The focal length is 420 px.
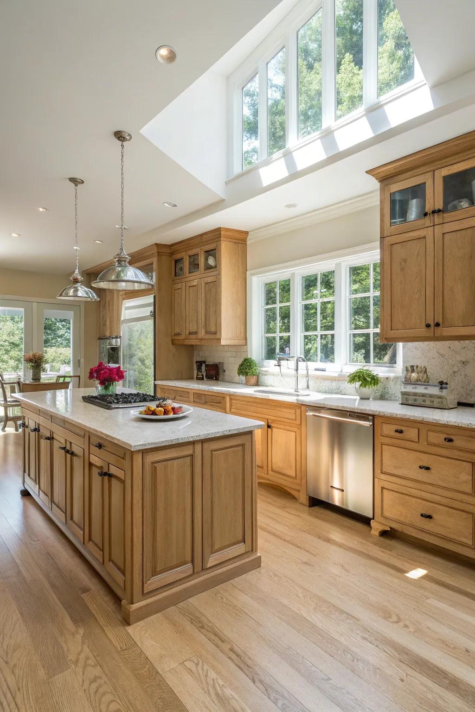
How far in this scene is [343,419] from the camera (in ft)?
10.2

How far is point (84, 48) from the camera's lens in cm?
241

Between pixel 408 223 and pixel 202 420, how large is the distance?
6.51ft

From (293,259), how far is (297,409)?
1.69 meters

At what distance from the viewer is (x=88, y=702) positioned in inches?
60.1

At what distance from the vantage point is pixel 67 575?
2.40m

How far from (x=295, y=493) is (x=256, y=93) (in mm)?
3810

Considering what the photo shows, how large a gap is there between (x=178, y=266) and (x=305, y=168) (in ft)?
8.74

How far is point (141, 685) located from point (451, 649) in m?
1.31

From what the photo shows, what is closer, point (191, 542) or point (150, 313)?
point (191, 542)

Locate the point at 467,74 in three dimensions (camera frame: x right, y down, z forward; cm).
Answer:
(122, -149, 220)

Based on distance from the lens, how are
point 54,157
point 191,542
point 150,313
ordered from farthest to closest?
point 150,313
point 54,157
point 191,542

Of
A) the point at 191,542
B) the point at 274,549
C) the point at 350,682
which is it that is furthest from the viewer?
the point at 274,549

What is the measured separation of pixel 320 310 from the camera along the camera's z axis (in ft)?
13.7

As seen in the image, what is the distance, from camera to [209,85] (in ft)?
13.3

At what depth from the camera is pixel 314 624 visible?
1.97 m

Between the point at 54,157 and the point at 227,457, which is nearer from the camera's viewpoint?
the point at 227,457

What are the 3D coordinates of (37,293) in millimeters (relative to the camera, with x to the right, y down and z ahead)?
(-3461, -1089, 7195)

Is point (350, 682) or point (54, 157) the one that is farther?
point (54, 157)

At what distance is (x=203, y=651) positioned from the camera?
178 cm

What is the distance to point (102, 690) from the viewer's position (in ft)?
5.18

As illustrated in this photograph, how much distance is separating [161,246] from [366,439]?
3.81 meters

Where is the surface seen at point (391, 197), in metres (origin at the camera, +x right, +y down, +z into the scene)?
(1.13, -1.17, 3.04)
